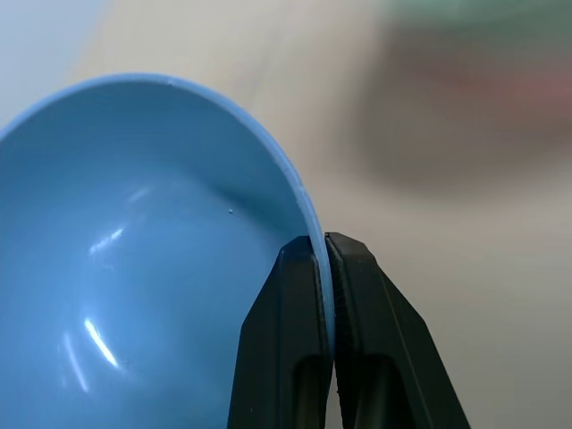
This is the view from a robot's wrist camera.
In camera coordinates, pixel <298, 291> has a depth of 6.8 centimeters.
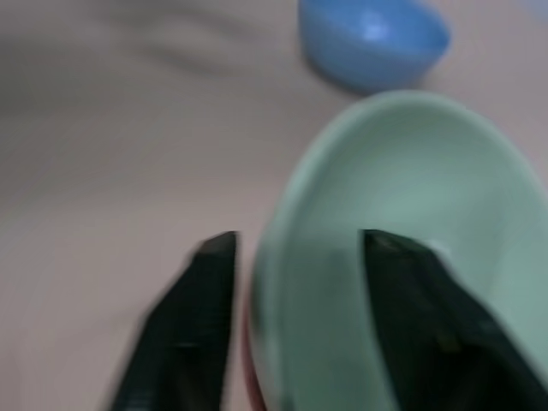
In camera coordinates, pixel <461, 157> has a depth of 13.1 centimeters.
